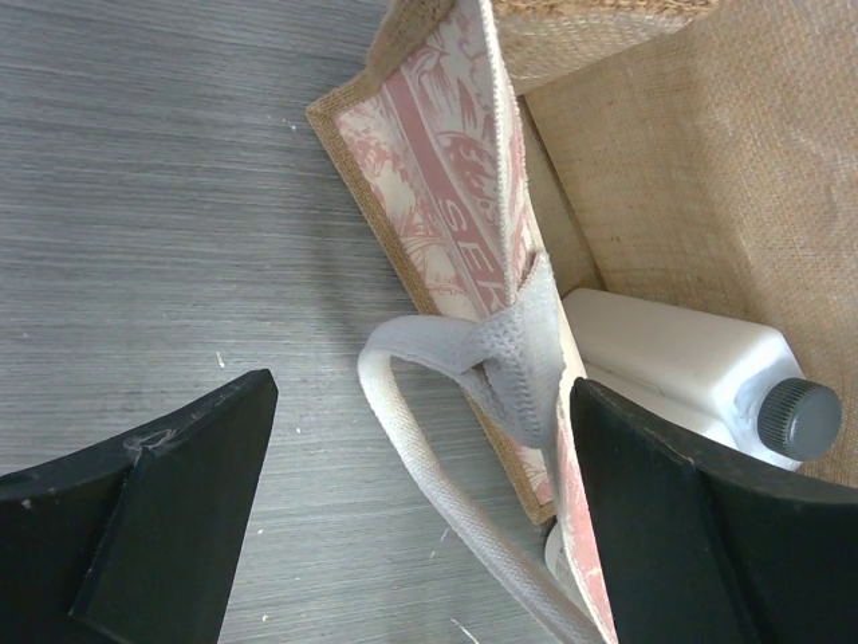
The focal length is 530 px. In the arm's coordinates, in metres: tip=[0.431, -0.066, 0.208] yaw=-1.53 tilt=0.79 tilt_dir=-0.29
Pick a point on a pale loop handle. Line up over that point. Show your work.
Pale loop handle: pixel (511, 376)
Going straight down, the gripper lands at: (329, 307)
Offset right in the picture ≈ 0.012 m
Offset up in the picture ≈ 0.010 m (measured in the arm's xy plane; from this camera angle, the point appears below the landing spot)
Picture right, in the arm's axes = (cos(yaw), sin(yaw)) = (cos(-1.53), sin(-1.53)) = (0.041, -0.999)
Picture up, in the arm's axes = (-sin(yaw), cos(yaw)) = (0.999, 0.041)
Move = offset right × picture right + offset up × picture up = 0.012 × (0.041, -0.999) + 0.010 × (0.999, 0.041) = (0.010, -0.012) m
New position = tip + move = (0.431, -0.066) + (0.010, -0.012) = (0.441, -0.078) m
Length of the move = √(0.010² + (-0.012)²) = 0.016 m
Lined up already (within 0.02 m)? 0.016 < 0.02, so yes
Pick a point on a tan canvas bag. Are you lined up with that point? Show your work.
Tan canvas bag: pixel (687, 128)
Going straight down, the gripper lands at: (329, 307)
Offset right in the picture ≈ 0.135 m
Offset up in the picture ≈ 0.091 m
Picture right, in the arm's axes = (cos(yaw), sin(yaw)) = (cos(-1.53), sin(-1.53)) = (0.041, -0.999)
Picture up, in the arm's axes = (-sin(yaw), cos(yaw)) = (0.999, 0.041)
Move = offset right × picture right + offset up × picture up = 0.135 × (0.041, -0.999) + 0.091 × (0.999, 0.041) = (0.096, -0.131) m
New position = tip + move = (0.431, -0.066) + (0.096, -0.131) = (0.527, -0.197) m
Length of the move = √(0.096² + (-0.131)²) = 0.162 m
Lined up (within 0.02 m)? 0.162 ≥ 0.02, so no
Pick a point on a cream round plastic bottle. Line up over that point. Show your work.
Cream round plastic bottle: pixel (707, 372)
Going straight down, the gripper lands at: (329, 307)
Offset right in the picture ≈ 0.154 m
Offset up in the picture ≈ -0.017 m
Picture right, in the arm's axes = (cos(yaw), sin(yaw)) = (cos(-1.53), sin(-1.53)) = (0.041, -0.999)
Picture up, in the arm's axes = (-sin(yaw), cos(yaw)) = (0.999, 0.041)
Move = offset right × picture right + offset up × picture up = 0.154 × (0.041, -0.999) + (-0.017) × (0.999, 0.041) = (-0.011, -0.155) m
New position = tip + move = (0.431, -0.066) + (-0.011, -0.155) = (0.420, -0.221) m
Length of the move = √((-0.011)² + (-0.155)²) = 0.155 m
Lined up already (within 0.02 m)? 0.155 ≥ 0.02, so no
